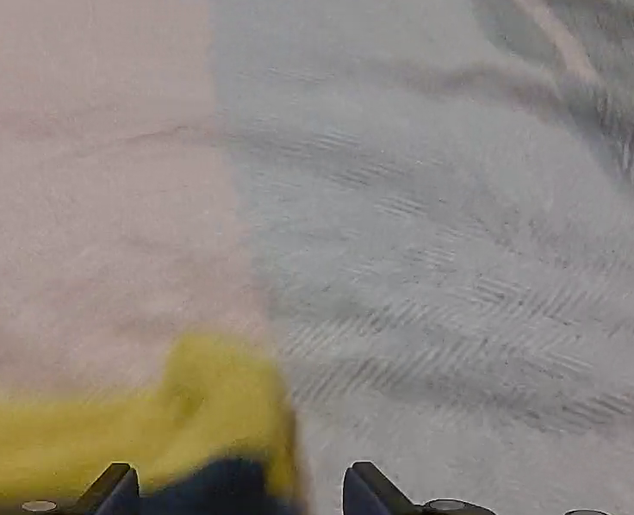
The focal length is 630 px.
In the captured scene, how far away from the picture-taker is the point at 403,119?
379 millimetres

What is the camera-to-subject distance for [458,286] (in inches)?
11.45

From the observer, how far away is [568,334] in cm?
26.8

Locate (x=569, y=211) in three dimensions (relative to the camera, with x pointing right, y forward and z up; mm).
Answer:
(133, 319, 26)

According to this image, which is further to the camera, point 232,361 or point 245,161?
point 245,161

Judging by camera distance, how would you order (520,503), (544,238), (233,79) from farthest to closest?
1. (233,79)
2. (544,238)
3. (520,503)

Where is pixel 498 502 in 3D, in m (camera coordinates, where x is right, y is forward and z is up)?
(0.070, 0.219, -0.088)

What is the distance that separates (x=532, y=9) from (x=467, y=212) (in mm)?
248

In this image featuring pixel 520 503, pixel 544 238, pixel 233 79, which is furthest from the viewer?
pixel 233 79

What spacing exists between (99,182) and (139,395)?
155 millimetres

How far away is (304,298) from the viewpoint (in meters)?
0.29

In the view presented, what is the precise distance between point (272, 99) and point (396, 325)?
0.627 ft

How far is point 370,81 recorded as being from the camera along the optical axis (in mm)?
409

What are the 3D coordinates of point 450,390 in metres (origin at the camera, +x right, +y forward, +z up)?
(0.055, 0.254, -0.053)

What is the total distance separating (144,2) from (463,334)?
1.400ft

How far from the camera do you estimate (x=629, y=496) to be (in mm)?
215

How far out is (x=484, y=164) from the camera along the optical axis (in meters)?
0.35

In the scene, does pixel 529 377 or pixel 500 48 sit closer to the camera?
pixel 529 377

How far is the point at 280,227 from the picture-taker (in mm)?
324

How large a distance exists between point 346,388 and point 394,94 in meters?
0.21

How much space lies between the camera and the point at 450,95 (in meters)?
0.39

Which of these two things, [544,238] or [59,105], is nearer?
[544,238]

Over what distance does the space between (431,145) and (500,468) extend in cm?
19.3
